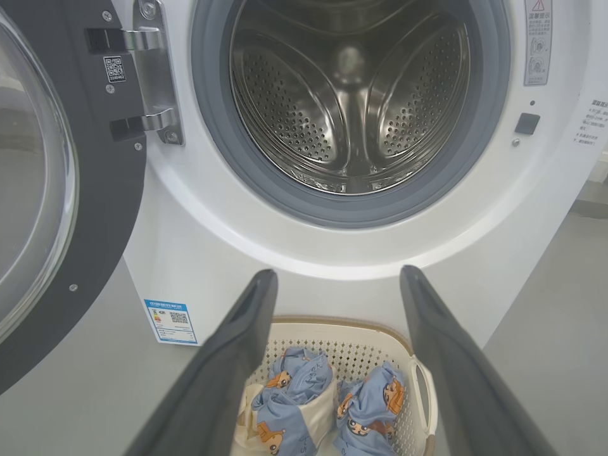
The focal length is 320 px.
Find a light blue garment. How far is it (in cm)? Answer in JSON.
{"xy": [365, 413], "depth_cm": 39.2}
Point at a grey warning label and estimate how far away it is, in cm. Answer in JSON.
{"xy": [542, 27], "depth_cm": 29.0}
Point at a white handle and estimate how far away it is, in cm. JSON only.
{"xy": [427, 422], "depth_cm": 37.9}
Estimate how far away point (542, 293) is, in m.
0.79
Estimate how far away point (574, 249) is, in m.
0.97
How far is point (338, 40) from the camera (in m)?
0.33
